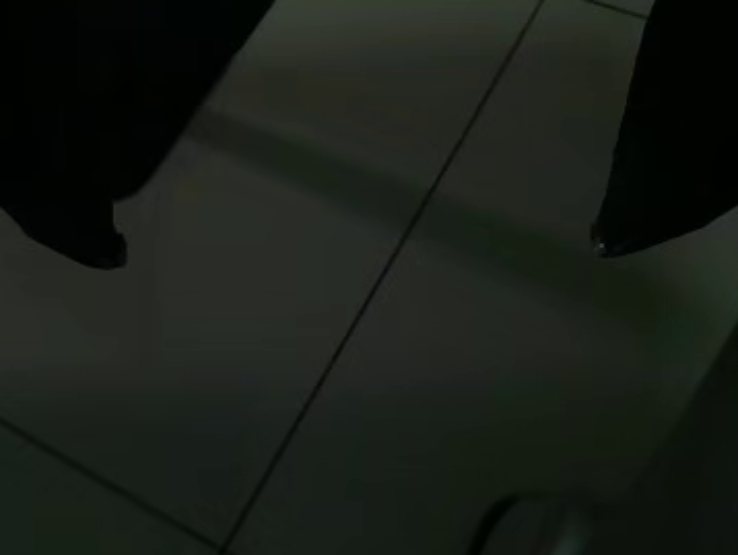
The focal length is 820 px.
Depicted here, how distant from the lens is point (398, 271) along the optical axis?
593 millimetres

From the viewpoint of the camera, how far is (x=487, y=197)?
2.014 feet

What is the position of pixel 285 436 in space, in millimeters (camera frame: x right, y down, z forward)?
(-58, 108, 546)

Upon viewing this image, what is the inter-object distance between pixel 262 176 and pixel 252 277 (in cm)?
8.5

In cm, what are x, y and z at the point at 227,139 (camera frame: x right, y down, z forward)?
(-11.3, -10.9, 64.8)

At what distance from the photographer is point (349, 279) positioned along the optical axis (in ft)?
1.95

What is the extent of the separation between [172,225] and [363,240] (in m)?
0.15

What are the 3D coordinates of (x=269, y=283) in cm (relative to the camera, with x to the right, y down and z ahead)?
(-7.4, 0.4, 59.4)

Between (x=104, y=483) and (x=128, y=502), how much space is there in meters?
0.02

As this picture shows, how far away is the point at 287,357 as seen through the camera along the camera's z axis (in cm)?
56.9

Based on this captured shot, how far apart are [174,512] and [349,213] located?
0.824 feet

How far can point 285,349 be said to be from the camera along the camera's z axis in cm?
57.2

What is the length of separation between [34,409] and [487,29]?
0.46 m

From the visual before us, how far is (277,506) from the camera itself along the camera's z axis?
0.52 metres

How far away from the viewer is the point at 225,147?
2.115 feet

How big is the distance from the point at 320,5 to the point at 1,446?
0.44 m

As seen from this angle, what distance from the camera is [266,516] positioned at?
0.52 m

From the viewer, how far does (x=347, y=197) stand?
2.037ft
